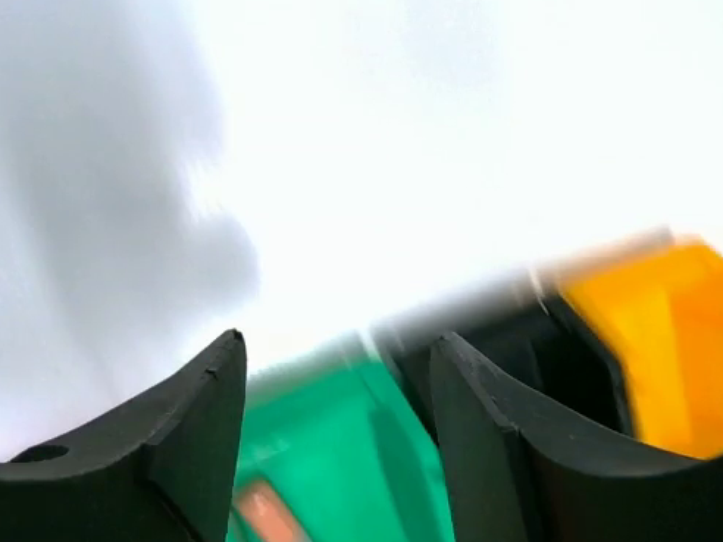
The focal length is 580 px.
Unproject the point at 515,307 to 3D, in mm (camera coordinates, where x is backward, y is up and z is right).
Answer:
(-388, -24, 102)

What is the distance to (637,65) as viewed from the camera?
41.4 cm

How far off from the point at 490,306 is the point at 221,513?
306 mm

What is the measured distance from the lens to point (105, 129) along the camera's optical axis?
30.8cm

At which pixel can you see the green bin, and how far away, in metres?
[354, 448], 0.374 metres

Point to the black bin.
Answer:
(538, 353)

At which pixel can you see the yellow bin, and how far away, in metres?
(670,345), 0.446 metres

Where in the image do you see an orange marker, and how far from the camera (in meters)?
[266, 522], 0.347 meters

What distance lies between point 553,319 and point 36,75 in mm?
328

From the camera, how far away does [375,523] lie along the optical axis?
1.261 ft

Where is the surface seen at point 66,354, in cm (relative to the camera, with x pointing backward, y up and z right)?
(-31.4, -4.6, -16.2)

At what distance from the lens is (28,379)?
0.31m

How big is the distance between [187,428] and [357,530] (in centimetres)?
32.7

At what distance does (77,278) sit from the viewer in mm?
311

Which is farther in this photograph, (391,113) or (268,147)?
(391,113)

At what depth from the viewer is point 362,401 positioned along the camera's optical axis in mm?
326

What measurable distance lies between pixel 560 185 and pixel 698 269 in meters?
0.11

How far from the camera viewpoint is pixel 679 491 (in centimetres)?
4.4

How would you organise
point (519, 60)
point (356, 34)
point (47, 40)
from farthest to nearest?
point (519, 60) > point (356, 34) > point (47, 40)

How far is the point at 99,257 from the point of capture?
1.030 feet
